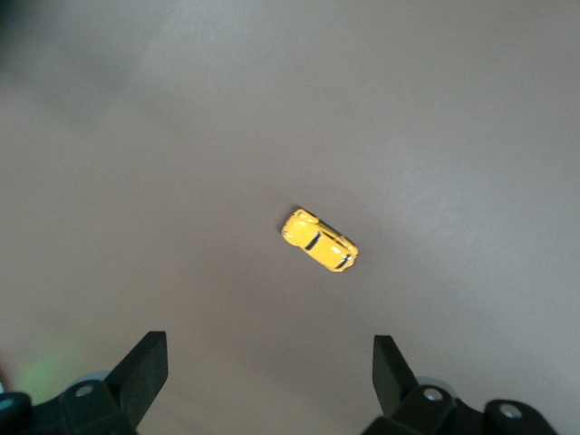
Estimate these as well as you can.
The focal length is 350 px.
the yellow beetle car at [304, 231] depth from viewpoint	453mm
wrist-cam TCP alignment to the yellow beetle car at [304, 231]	25mm right and 24mm up
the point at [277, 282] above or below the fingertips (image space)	above
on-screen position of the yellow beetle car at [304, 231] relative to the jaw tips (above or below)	above
